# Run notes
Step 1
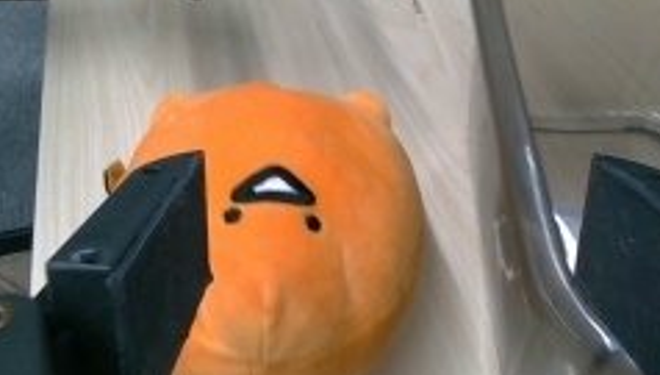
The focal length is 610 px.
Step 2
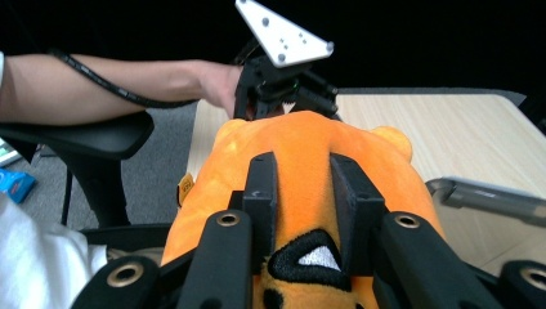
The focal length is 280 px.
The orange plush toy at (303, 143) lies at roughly 4 in from the camera.
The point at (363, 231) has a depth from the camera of 3 in.
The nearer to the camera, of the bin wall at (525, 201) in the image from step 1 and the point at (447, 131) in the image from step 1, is the bin wall at (525, 201) in the image from step 1.
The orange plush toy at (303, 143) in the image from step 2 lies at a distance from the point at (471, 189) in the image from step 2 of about 9 in.
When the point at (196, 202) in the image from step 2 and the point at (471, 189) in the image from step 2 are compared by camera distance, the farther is the point at (471, 189) in the image from step 2.
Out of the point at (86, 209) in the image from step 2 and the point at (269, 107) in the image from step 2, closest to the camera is the point at (269, 107) in the image from step 2.
